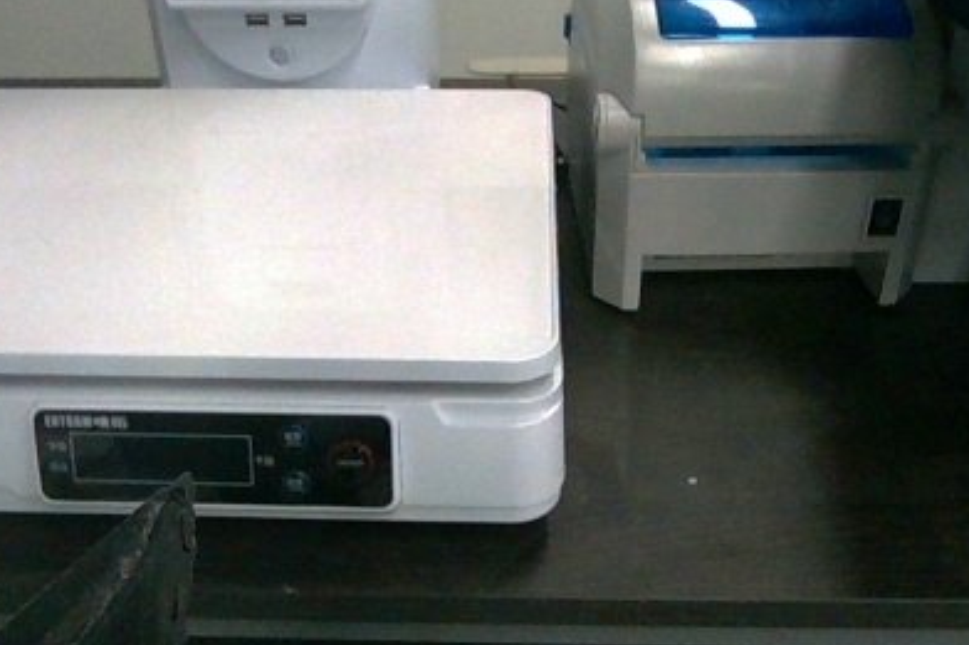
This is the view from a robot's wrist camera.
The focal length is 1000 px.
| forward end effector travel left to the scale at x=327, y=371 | 21.3 cm |
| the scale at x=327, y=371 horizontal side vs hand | Left |
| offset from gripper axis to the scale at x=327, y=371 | Left: 7.4 cm, down: 13.2 cm |
